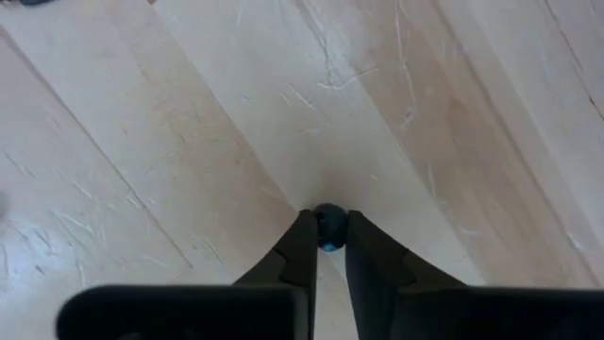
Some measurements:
What is the depth value of the spot at (x=213, y=58) (inches)? Number only.

3.9

I need the actual distance from the spot at (x=546, y=20) to the spot at (x=550, y=113), not the on-screen one. Give it in inches. Number only.

1.2

need distance the spot at (x=572, y=139) to the spot at (x=322, y=115)
Give it in inches. Number only.

3.5

Where along the depth axis is the spot at (x=550, y=113), counting from the camera (inches)? Number only.

4.2

